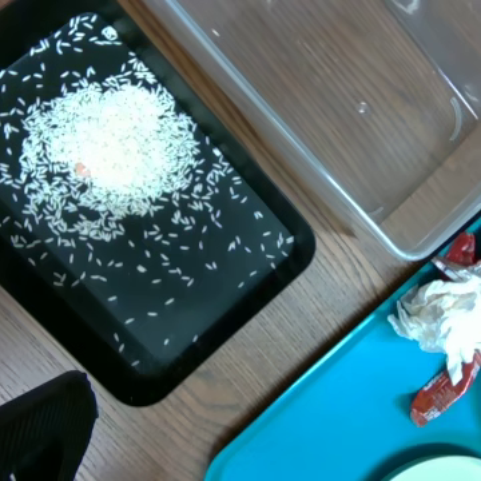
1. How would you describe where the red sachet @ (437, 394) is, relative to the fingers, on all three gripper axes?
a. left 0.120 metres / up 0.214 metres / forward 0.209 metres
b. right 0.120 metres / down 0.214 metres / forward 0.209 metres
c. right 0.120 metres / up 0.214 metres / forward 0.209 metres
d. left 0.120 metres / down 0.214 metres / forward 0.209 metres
b.
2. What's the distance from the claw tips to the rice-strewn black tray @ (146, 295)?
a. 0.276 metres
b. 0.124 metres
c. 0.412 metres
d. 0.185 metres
a.
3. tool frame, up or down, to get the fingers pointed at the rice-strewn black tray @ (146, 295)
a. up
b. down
b.
